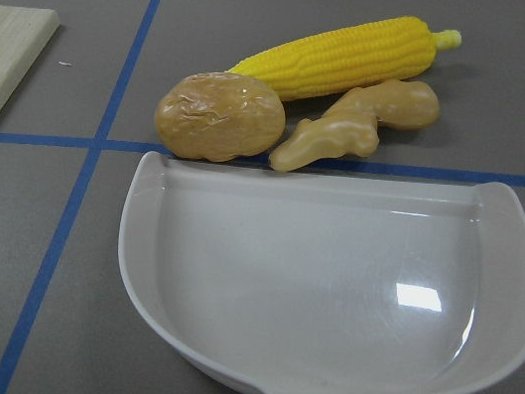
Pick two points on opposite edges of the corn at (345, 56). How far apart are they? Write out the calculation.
Actual span ≈ 4.6 cm
Edges: (339, 28), (352, 88)
Apparent span = √((352 − 339)² + (88 − 28)²) = 61 px
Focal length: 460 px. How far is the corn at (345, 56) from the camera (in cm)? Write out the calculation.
Distance from the camera = focal length × actual span ÷ apparent span = 460 × 4.6 ÷ 61 = 34.7 cm
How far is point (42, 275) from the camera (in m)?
0.29
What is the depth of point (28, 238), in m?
0.31
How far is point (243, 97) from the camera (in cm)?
30.7
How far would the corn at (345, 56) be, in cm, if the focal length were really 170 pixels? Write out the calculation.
Distance from the camera = focal length × actual span ÷ apparent span = 170 × 4.6 ÷ 61 = 12.8 cm
